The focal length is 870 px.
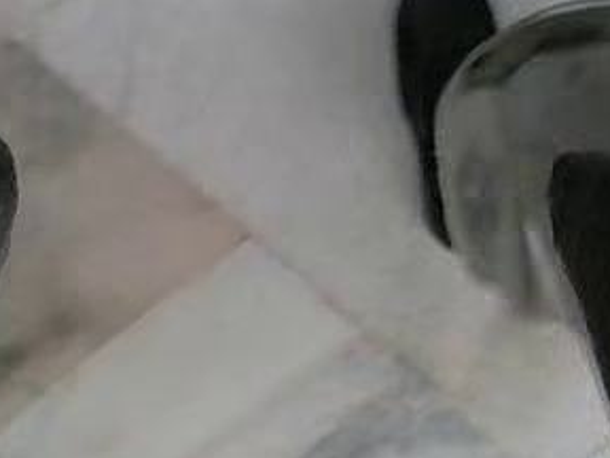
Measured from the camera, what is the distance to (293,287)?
2.170 feet

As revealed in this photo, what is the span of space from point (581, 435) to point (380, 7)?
35.7 centimetres

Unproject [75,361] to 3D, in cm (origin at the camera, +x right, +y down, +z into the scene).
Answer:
(-18.6, 10.7, 69.5)

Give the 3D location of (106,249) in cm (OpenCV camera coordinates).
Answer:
(-15.4, 1.6, 66.2)

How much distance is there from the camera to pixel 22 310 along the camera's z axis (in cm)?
68.3

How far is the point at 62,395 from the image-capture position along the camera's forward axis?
0.706 m

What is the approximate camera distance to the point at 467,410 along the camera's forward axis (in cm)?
68.6

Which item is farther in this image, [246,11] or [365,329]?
[365,329]

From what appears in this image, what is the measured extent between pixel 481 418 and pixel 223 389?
0.654ft

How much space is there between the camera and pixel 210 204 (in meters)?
0.645

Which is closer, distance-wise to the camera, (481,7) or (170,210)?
(481,7)

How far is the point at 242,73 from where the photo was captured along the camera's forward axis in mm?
611

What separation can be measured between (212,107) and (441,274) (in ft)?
0.683

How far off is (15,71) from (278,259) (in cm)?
24.4

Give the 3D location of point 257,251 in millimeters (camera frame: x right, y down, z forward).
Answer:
(-36, 16, 654)

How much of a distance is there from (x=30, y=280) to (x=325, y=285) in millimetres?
233

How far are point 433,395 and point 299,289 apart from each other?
0.131m

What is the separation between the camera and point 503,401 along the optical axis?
68.2cm

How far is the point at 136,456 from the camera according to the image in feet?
2.363

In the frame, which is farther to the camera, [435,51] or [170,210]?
[170,210]

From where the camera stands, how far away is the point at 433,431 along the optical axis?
2.278ft
